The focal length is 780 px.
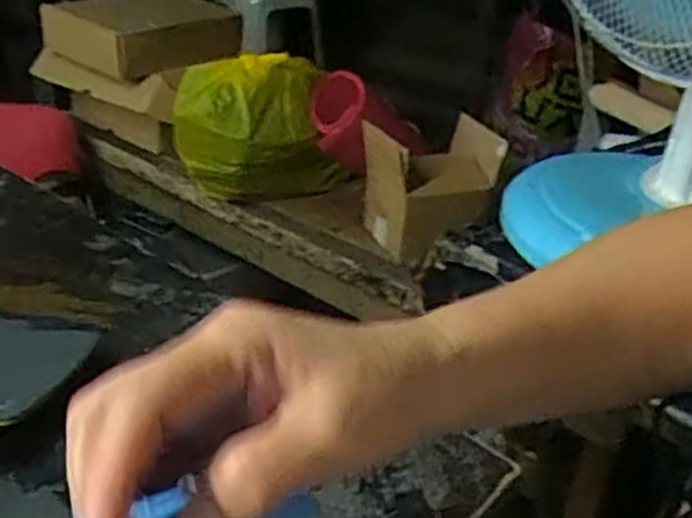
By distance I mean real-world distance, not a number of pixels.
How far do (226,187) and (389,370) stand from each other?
962mm

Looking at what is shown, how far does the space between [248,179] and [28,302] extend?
661mm

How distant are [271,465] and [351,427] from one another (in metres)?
0.027

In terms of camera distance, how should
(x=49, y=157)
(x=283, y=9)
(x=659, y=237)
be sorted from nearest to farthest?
1. (x=659, y=237)
2. (x=49, y=157)
3. (x=283, y=9)

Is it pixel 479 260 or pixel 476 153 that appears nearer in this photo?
pixel 479 260

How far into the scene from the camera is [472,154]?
109.5cm

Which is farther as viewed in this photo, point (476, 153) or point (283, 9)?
point (283, 9)

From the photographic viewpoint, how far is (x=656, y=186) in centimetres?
77.2

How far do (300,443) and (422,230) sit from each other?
815 mm

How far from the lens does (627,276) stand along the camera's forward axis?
33.7 centimetres

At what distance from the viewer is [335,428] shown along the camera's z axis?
0.231 meters

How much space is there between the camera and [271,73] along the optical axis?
43.70 inches

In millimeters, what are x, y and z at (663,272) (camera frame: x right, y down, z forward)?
(138, 6, 339)

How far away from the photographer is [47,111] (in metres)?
1.381

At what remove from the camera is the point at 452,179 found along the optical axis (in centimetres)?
103.3

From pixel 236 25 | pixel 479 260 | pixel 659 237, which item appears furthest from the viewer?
pixel 236 25

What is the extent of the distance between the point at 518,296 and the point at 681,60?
1.205 feet

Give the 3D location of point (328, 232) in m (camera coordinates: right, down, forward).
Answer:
(-0.026, -0.039, 1.147)

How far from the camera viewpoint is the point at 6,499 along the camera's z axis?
36.9cm

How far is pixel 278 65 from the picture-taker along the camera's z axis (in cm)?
113.1

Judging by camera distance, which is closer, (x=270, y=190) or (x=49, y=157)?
(x=270, y=190)

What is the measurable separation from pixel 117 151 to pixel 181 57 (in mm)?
227

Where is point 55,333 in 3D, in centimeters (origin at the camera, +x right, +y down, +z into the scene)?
(-17.0, 4.3, 45.7)
